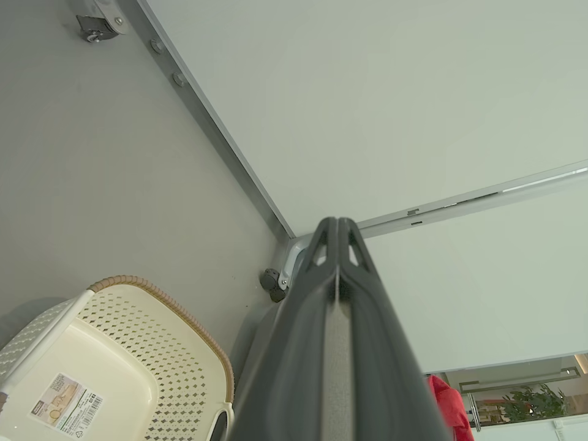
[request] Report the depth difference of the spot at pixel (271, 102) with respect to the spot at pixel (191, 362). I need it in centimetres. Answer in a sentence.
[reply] Behind the spot at pixel (191, 362), at a greater camera distance, sits the spot at pixel (271, 102), by 24.0 cm.
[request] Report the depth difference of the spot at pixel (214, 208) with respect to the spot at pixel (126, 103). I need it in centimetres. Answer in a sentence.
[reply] Behind the spot at pixel (126, 103), at a greater camera distance, sits the spot at pixel (214, 208), by 16.2 cm.
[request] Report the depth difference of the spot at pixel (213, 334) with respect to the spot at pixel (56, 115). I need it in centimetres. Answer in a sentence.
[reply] Behind the spot at pixel (56, 115), at a greater camera distance, sits the spot at pixel (213, 334), by 18.0 cm.
